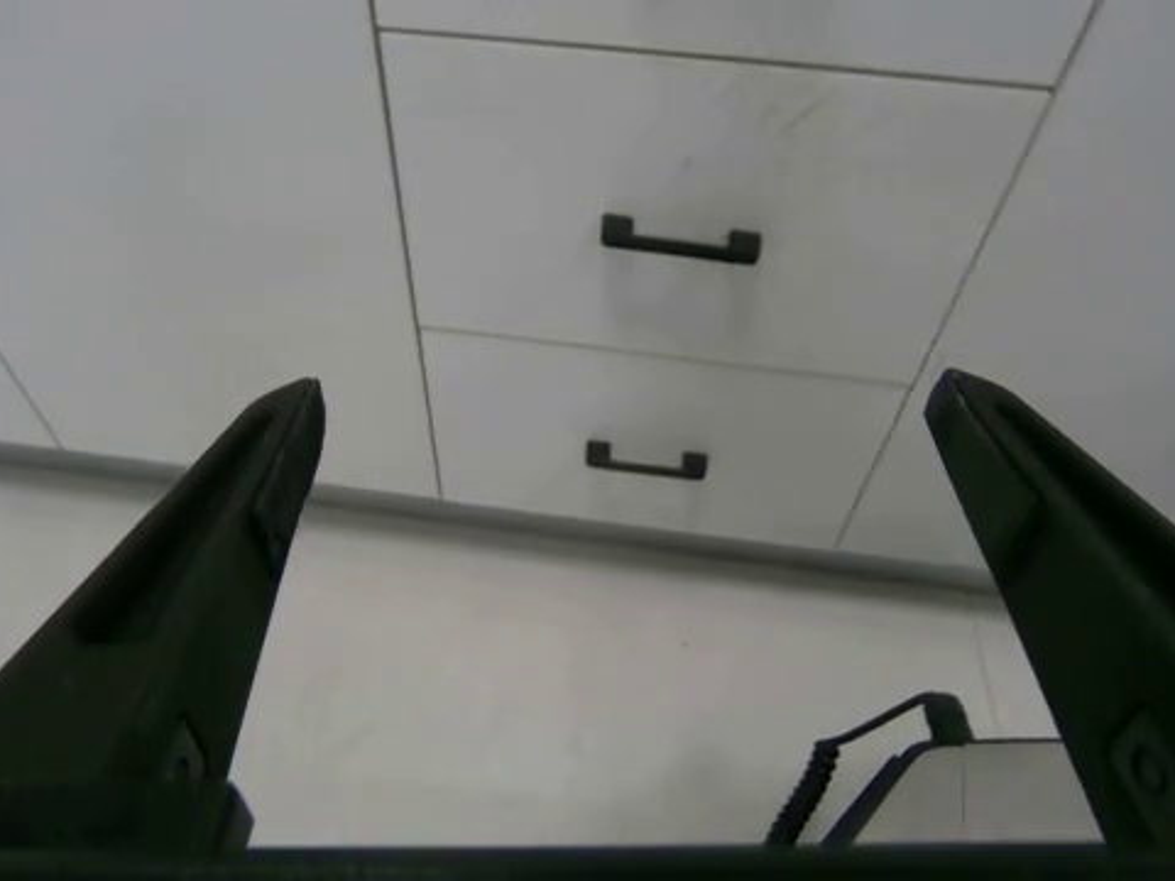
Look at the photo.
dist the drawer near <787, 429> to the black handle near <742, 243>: 182 mm
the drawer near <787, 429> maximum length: 364 mm
